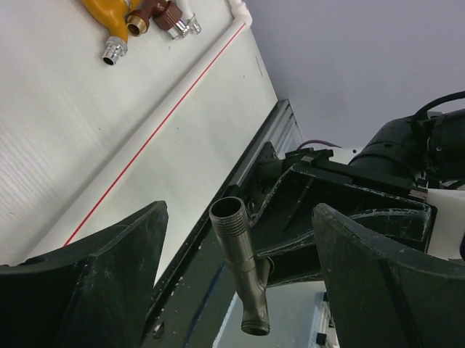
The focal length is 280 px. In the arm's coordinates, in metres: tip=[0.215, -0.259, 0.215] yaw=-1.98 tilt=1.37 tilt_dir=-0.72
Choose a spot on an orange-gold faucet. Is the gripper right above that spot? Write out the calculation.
Orange-gold faucet: at (109, 12)
Where the gripper would land: (232, 211)
Error right in the image ≈ -0.008 m
Error up in the image ≈ 0.241 m
Image right, in the arm's axes = (cos(yaw), sin(yaw)) = (cos(-1.98), sin(-1.98)) = (-0.398, -0.917)
Image up, in the arm's axes = (-sin(yaw), cos(yaw)) = (0.917, -0.398)
Move = error right · image right + error up · image up = -0.008 · (-0.398, -0.917) + 0.241 · (0.917, -0.398) = (0.224, -0.089) m
New position = tip + move = (0.215, -0.259) + (0.224, -0.089) = (0.439, -0.348) m
Length of the move = √(0.224² + (-0.089)²) = 0.241 m
Lined up (within 0.02 m)? 0.241 ≥ 0.02, so no
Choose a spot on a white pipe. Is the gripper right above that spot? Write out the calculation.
White pipe: at (113, 174)
Where the gripper would land: (232, 211)
Error right in the image ≈ 0.033 m, ignoring height (the point only appears left of the landing spot because of the viewpoint)
Error up in the image ≈ 0.063 m
Image right, in the arm's axes = (cos(yaw), sin(yaw)) = (cos(-1.98), sin(-1.98)) = (-0.398, -0.917)
Image up, in the arm's axes = (-sin(yaw), cos(yaw)) = (0.917, -0.398)
Move = error right · image right + error up · image up = 0.033 · (-0.398, -0.917) + 0.063 · (0.917, -0.398) = (0.045, -0.055) m
New position = tip + move = (0.215, -0.259) + (0.045, -0.055) = (0.260, -0.314) m
Length of the move = √(0.045² + (-0.055)²) = 0.071 m
Lined up (within 0.02 m)? 0.071 ≥ 0.02, so no
